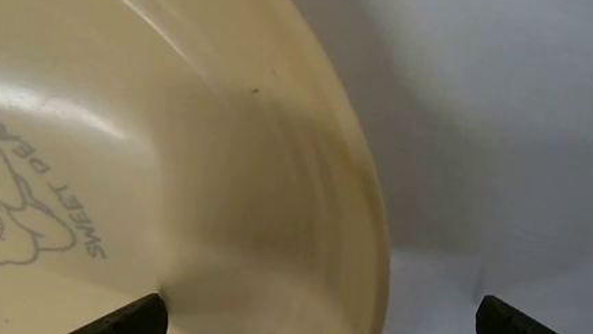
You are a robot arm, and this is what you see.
> Estimate how much forward motion is left before the fingertips draw even with the round plate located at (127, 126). Report lengths in centimeters. Just the number.
1.7
> right shift needed to reach the round plate? Return a boolean.
False
